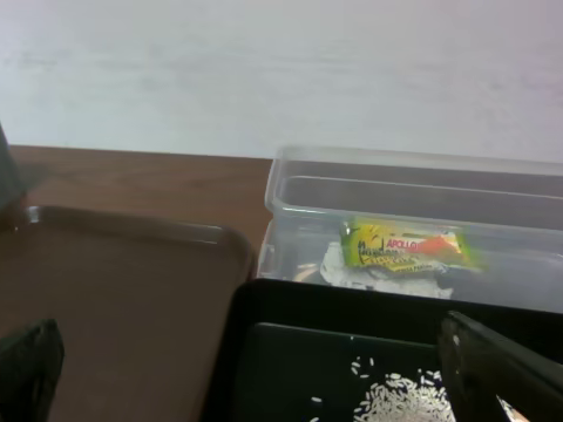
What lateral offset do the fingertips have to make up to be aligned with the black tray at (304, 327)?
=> 5.0 cm to the right.
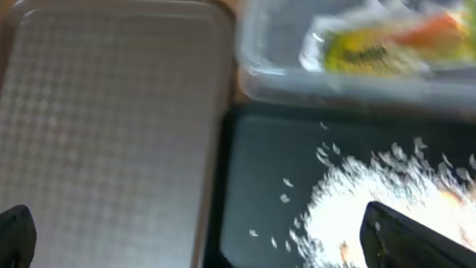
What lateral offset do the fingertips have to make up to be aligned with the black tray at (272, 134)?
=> 8.0 cm to the right.
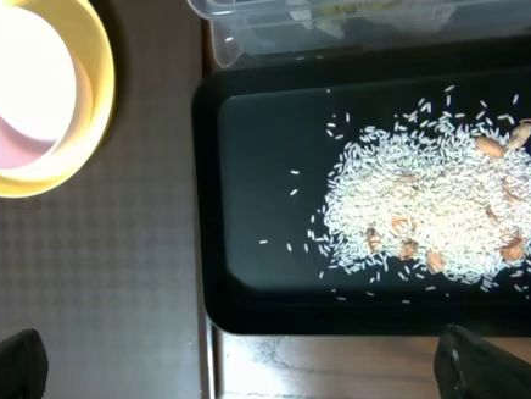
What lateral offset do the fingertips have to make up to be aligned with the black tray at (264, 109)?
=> 2.3 cm to the right.
